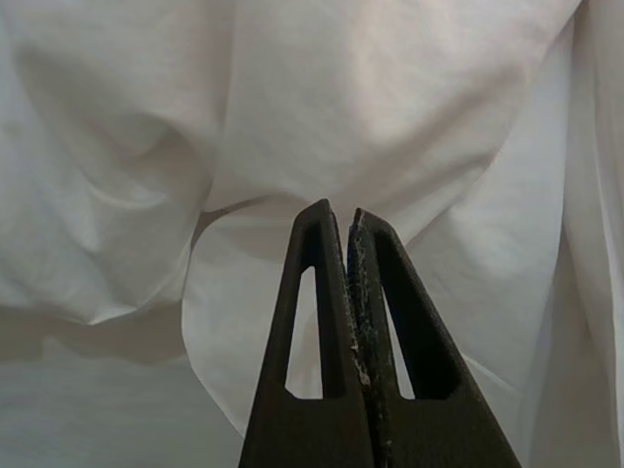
Estimate depth: the surface at (371, 3).
A. 106.9 centimeters
B. 13.2 centimeters
C. 53.2 centimeters
D. 26.5 centimeters
B. 13.2 centimeters
Estimate depth: the surface at (450, 233).
A. 10.1 centimeters
B. 60.8 centimeters
C. 18.4 centimeters
D. 33.4 centimeters
C. 18.4 centimeters
Estimate depth: the surface at (366, 134).
A. 13.6 centimeters
B. 7.1 centimeters
A. 13.6 centimeters
Estimate depth: the surface at (386, 17).
A. 13.6 centimeters
B. 19.5 centimeters
C. 28.0 centimeters
D. 9.5 centimeters
A. 13.6 centimeters
Estimate depth: the surface at (346, 428).
A. 3.9 centimeters
B. 14.9 centimeters
C. 7.6 centimeters
D. 2.0 centimeters
C. 7.6 centimeters
Estimate depth: the surface at (521, 169).
A. 2.4 centimeters
B. 4.8 centimeters
C. 9.6 centimeters
D. 19.0 centimeters
D. 19.0 centimeters
Is the surface at (349, 161) in excess of 10 centimeters from the lens?
A. No
B. Yes
B. Yes
Estimate, in the real 3D scene, the distance from the surface at (521, 169) to the surface at (349, 161).
A. 7.9 centimeters
B. 4.2 centimeters
A. 7.9 centimeters
